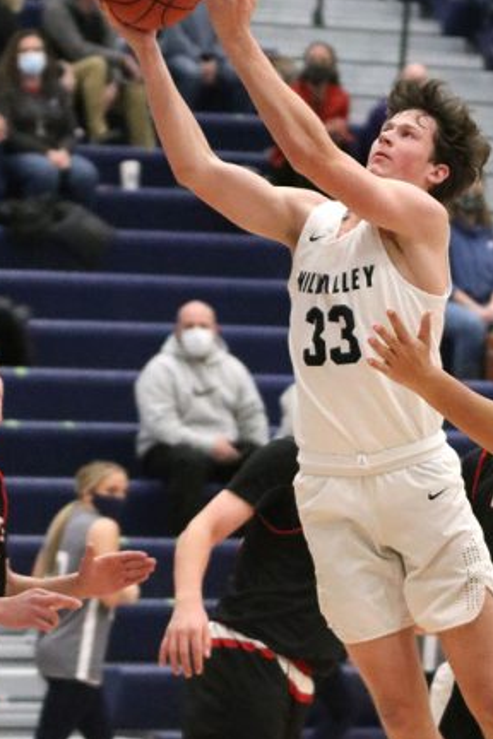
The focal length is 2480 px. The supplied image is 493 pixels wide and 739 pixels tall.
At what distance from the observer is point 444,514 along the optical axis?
5761 mm

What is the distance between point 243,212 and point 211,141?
987cm

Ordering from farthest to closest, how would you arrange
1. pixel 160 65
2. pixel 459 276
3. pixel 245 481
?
pixel 459 276 → pixel 245 481 → pixel 160 65

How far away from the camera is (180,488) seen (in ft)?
40.7

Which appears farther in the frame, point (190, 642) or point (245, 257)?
point (245, 257)

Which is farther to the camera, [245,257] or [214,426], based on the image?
[245,257]

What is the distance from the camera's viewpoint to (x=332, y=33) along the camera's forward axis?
58.7 ft

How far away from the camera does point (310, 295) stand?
5857 mm

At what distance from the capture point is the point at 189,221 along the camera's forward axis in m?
15.3

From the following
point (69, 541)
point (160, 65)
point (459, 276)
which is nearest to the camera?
point (160, 65)

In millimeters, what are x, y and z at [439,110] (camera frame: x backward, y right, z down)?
(-5948, 459, -618)

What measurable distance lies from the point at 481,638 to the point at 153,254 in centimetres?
919

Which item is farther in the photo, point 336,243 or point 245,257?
point 245,257

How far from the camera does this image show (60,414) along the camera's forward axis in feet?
43.6

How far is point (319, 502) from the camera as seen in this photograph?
19.2 feet

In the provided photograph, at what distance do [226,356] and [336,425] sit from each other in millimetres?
6896

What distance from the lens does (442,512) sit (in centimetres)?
576

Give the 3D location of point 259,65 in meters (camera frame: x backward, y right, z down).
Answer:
(-5.46, 0.03, -0.66)

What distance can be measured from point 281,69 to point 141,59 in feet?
30.6

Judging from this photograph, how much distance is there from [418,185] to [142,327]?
26.4 ft

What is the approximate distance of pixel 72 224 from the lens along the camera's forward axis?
1428 cm

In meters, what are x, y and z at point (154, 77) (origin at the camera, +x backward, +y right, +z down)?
(-5.73, -0.21, -0.67)

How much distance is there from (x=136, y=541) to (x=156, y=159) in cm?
382
